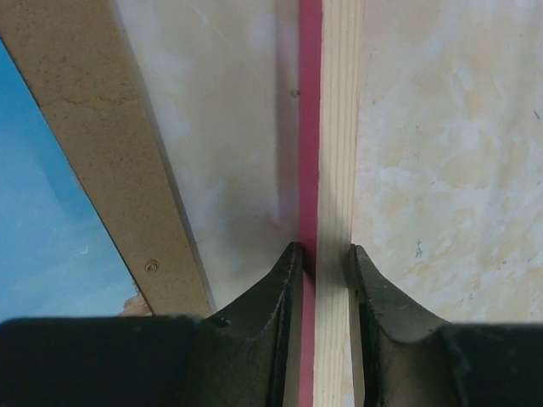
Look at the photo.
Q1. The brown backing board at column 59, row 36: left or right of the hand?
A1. left

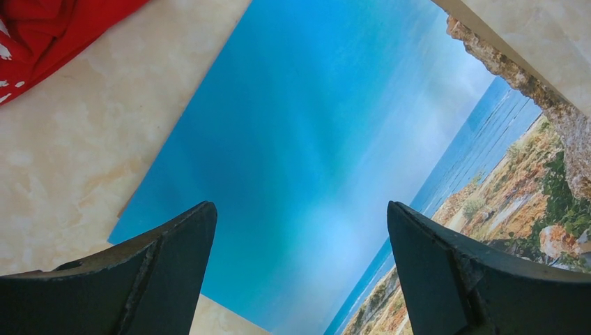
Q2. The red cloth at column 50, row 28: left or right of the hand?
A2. left

